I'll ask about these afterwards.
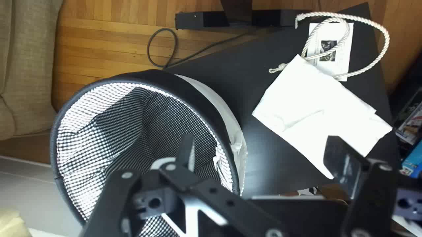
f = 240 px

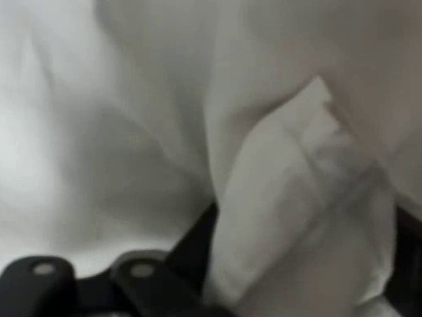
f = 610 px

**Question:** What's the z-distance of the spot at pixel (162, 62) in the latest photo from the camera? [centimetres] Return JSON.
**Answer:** {"value_cm": 14.5}

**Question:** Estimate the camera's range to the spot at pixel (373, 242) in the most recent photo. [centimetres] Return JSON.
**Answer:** {"value_cm": 14.5}

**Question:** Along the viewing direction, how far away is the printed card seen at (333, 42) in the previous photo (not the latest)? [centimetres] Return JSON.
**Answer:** {"value_cm": 75.5}

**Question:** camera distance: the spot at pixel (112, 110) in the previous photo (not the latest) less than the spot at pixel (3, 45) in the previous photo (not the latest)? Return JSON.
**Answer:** {"value": true}

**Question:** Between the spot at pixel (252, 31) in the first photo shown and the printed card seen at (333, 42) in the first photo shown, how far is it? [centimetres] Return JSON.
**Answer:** {"value_cm": 52.5}

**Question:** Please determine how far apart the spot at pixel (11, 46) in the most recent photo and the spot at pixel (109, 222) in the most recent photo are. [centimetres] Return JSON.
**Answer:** {"value_cm": 4.6}

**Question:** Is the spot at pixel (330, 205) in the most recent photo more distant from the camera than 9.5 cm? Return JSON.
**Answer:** {"value": true}

